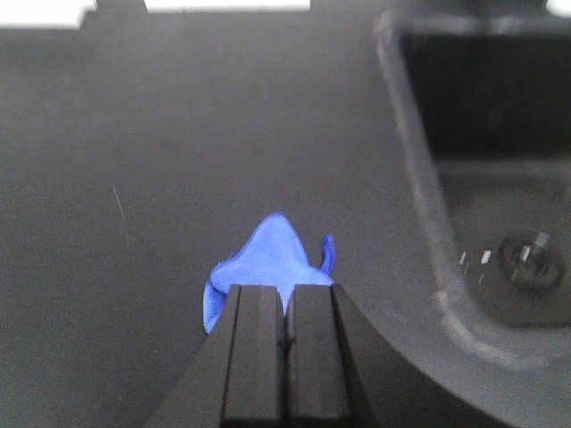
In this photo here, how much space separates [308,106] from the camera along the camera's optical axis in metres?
0.489

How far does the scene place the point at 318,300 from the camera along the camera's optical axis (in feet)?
0.358

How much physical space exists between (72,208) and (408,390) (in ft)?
1.277

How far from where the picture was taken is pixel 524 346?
337 millimetres

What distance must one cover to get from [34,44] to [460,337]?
565 mm

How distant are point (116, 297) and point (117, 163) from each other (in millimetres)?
142

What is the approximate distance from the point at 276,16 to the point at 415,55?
7.84 inches

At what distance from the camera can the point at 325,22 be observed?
0.588 m

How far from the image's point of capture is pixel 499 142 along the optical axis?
0.764 m

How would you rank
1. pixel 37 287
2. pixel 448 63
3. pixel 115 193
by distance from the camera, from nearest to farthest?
pixel 37 287
pixel 115 193
pixel 448 63

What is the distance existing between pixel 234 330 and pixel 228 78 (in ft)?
1.484

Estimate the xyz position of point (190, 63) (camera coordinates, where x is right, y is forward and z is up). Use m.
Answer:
(-0.112, 0.528, 0.163)

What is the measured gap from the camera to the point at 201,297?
352mm

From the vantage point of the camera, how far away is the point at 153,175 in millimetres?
424

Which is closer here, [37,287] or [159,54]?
[37,287]

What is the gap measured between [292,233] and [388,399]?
12.09 inches

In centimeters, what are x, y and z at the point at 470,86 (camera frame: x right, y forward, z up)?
(27.6, 66.4, 17.1)

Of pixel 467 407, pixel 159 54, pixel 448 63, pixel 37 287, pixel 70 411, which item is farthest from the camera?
pixel 448 63

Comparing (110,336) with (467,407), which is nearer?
(467,407)

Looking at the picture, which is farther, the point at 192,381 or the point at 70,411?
the point at 70,411

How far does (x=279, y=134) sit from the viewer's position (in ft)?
1.517

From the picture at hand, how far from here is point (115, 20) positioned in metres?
0.576

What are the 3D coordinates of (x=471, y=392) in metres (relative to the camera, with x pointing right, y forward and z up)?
(0.132, 0.317, -0.136)
